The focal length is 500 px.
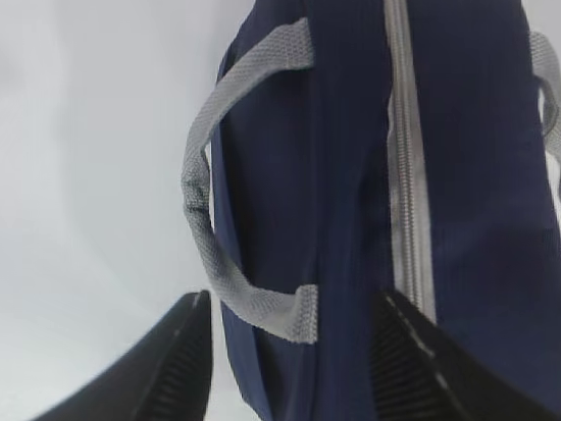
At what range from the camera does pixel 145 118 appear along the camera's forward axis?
270 millimetres

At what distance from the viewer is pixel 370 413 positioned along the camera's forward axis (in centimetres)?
13.1

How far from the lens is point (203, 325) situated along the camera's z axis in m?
0.107

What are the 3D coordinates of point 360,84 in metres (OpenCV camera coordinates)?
(0.021, -0.034, 0.132)

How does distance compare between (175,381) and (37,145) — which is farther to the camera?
(37,145)

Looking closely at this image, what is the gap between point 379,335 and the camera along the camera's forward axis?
0.110 m

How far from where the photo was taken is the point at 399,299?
111 millimetres

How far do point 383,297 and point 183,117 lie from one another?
191 mm

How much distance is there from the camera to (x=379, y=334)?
11.0 cm

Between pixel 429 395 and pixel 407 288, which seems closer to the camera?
pixel 429 395

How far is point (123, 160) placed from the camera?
26.8cm

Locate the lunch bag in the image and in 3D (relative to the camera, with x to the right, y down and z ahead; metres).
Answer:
(345, 171), at (0.017, -0.010, 0.131)

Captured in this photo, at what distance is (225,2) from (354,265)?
198 mm

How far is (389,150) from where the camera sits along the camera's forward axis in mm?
132

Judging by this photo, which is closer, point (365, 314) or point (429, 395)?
point (429, 395)

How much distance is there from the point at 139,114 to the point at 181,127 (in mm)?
23

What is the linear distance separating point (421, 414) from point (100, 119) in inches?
9.12

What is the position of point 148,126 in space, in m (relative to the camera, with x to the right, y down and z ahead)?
(-0.071, -0.045, 0.270)
